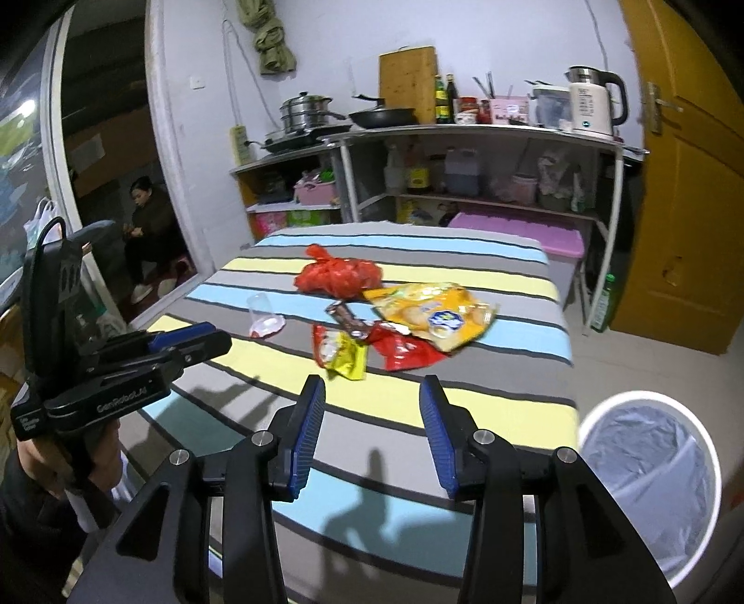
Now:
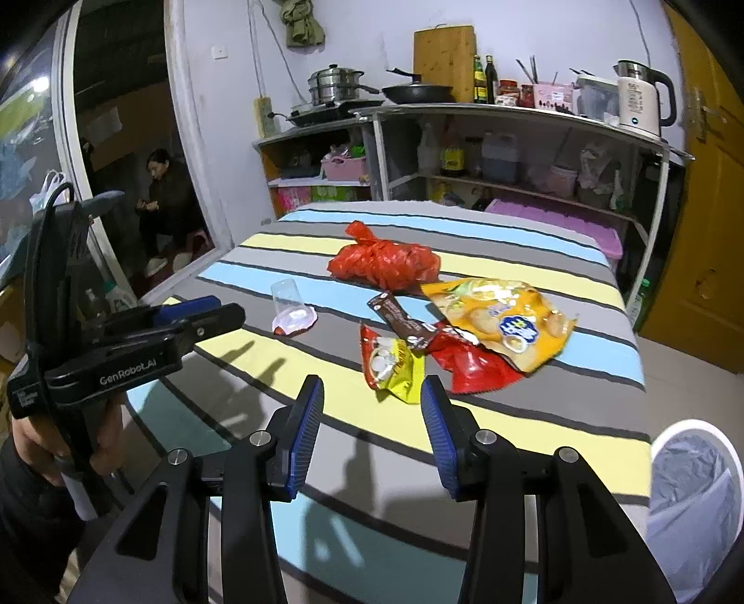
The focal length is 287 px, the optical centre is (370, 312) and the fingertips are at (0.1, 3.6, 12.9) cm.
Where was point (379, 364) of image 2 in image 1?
[326, 350]
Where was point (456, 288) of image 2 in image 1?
[395, 292]
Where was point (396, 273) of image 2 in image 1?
[346, 284]
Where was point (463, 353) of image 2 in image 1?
[393, 340]
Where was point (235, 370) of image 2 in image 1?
[221, 368]
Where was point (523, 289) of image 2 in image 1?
[452, 288]
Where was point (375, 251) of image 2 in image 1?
[329, 267]
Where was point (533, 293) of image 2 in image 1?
[461, 291]
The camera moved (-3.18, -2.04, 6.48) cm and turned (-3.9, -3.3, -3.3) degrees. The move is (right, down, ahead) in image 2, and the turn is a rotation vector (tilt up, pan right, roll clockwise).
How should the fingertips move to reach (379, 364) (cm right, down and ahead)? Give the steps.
In image 1: (326, 350)
Lens distortion: small
Without the rotation = (326, 350) rotated by (3.9, 3.3, 3.3) degrees = (341, 328)
Parallax in x = 341 - 379 = -38 px
Pixels from centre = 341 - 370 = -29 px
Depth = (focal length * move right - pixels from centre * move ahead) / parallax = (287 * (-3.18) - (-29) * 6.48) / (-38) = (-912.66 - (-187.92)) / (-38) = -724.74 / (-38) = 19.1 cm
Right of the camera = (x - centre x) * depth / focal length = (379 - 370) * 19.1 / 287 = 0.6 cm
Down from the camera = (y - centre y) * depth / focal length = (364 - 312) * 19.1 / 287 = 3.5 cm
From the fingertips = (right, down, depth) - fingertips = (0.6, 3.5, 19.1) - (0.1, 3.6, 12.9) = (0.5, -0.1, 6.2) cm
If I closed now, would that point be between the fingertips? no
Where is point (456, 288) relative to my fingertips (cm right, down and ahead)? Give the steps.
In image 1: (395, 292)
Lens distortion: too large to triangulate
Estimated depth: about 26.3 cm
Right of the camera: about 8.2 cm
Down from the camera: about -2.3 cm
From the fingertips = (right, down, depth) - fingertips = (8.2, -2.3, 26.3) - (0.1, 3.6, 12.9) = (8.1, -5.9, 13.4) cm
If I closed now, would that point be between the fingertips? no
